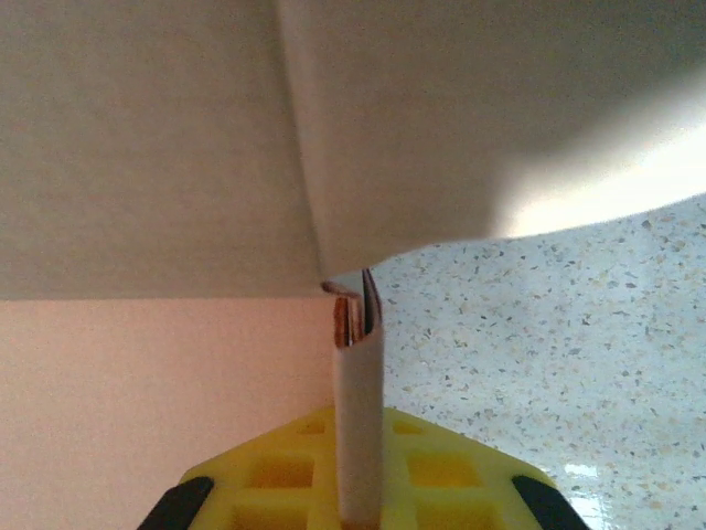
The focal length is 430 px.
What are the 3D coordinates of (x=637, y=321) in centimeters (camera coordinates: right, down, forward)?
(11.3, 2.1, 17.2)

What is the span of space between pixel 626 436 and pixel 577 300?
0.194 feet

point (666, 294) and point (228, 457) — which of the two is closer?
point (228, 457)

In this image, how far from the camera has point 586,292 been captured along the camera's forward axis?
0.176 meters

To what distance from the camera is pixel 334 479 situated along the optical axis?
0.063 meters

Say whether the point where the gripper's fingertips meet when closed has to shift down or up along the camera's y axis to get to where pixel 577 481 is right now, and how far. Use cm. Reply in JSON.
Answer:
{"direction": "down", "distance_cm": 5.6}

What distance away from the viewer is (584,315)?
17.7 cm

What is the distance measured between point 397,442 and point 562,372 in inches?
5.28

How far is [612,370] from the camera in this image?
0.175 m

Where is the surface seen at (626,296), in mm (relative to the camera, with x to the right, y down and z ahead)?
(109, 11, 172)

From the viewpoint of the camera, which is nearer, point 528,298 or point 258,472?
point 258,472

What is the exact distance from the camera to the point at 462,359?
191 millimetres

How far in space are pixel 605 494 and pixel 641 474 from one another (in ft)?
0.055

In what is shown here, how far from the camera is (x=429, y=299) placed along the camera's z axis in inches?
7.58

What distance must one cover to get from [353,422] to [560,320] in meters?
0.155

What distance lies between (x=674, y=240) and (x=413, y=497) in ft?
0.539

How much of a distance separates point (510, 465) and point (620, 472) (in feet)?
0.495

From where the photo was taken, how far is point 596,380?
0.581 feet

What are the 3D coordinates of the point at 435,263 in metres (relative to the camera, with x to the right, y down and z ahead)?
(0.036, -0.003, 0.191)

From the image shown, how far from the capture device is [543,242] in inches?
7.03

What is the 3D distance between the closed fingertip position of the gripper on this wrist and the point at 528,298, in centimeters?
11.7

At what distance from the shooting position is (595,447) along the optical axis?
0.587 feet

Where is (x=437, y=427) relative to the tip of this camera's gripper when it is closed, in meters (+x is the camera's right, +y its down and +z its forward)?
(0.014, -0.005, -0.014)

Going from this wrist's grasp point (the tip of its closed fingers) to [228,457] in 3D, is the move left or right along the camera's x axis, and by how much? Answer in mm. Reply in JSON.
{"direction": "left", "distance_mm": 22}

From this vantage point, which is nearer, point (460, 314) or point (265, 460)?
point (265, 460)
